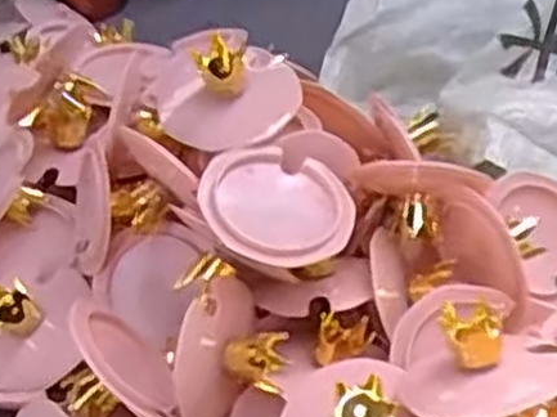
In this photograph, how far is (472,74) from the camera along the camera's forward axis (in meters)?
0.693

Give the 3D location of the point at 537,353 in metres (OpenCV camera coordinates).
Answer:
(0.122, 0.068, 0.451)

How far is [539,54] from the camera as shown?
0.683 meters

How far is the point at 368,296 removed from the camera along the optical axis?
19.58 inches

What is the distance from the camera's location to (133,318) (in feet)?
1.749

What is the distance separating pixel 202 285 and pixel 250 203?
52 mm

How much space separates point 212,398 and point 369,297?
9.7 cm

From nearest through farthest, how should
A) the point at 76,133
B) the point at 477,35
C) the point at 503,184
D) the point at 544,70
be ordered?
the point at 503,184, the point at 76,133, the point at 544,70, the point at 477,35

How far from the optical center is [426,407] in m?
0.433

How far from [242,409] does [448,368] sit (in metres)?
0.105

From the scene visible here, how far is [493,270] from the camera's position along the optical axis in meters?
0.501

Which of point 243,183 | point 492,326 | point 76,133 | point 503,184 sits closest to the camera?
point 492,326

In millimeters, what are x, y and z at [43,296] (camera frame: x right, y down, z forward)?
(-136, 51, 547)

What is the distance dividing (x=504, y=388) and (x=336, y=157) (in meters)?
0.153

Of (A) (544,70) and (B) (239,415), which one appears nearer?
(B) (239,415)

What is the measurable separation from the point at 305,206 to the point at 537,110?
217 millimetres

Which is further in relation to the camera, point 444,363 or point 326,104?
point 326,104

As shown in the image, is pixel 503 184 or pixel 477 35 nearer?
pixel 503 184

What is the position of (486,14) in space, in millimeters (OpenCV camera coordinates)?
(163, -151, 754)

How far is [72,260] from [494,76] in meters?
0.327

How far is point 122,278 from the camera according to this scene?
527mm

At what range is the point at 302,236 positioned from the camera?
46.1cm

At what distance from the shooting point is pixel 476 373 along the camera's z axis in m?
0.440
